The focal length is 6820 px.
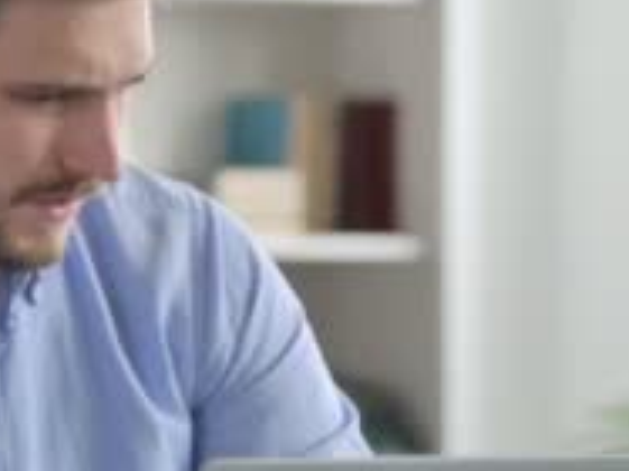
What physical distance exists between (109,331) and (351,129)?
4.93 m

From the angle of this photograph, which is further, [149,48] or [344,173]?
[344,173]

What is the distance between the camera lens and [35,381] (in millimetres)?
4884

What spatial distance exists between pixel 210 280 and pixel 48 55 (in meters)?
0.44

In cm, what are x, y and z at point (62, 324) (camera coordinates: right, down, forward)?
(-18, 6, 495)

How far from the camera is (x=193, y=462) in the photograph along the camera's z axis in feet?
16.5

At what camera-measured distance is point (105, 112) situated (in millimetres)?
4663

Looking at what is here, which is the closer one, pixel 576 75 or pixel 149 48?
pixel 149 48

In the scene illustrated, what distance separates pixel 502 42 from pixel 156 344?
16.8 ft

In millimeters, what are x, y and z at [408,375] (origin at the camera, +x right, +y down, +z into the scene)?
(136, 202, 9861)

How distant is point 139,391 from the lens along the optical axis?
4.92 m

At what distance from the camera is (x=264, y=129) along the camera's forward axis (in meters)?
9.78

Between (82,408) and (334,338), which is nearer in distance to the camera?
(82,408)

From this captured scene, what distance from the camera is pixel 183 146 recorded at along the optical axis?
10.0 metres

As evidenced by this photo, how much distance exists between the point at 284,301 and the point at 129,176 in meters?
0.16

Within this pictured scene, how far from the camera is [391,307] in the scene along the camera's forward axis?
996 cm

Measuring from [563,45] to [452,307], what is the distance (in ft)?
2.03

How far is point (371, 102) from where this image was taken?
32.5 feet

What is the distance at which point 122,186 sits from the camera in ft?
16.9

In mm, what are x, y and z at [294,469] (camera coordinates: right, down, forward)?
(-11, 122, 3562)

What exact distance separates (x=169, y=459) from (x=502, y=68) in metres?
5.18
